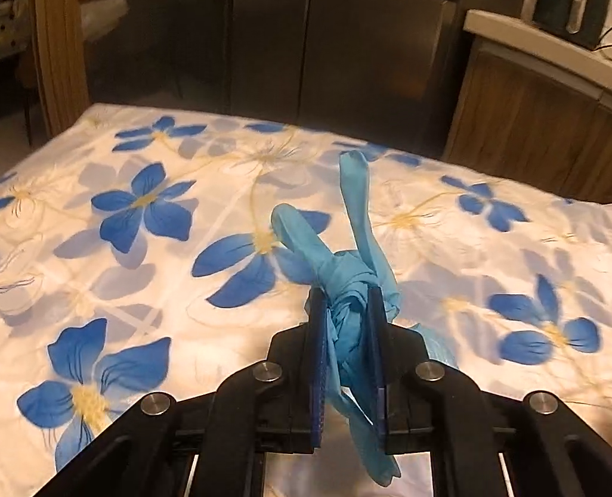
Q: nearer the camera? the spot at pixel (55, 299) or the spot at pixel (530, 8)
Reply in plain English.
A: the spot at pixel (55, 299)
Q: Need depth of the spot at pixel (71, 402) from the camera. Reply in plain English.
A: The depth is 15.3 cm.
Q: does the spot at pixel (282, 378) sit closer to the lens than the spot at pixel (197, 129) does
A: Yes.
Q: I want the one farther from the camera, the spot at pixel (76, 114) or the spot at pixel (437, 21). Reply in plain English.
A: The spot at pixel (76, 114) sits farther back.
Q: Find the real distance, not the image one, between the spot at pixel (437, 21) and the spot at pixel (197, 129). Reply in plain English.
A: Around 52.5 cm.
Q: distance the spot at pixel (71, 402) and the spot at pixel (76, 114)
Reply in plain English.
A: I get 97.5 cm.
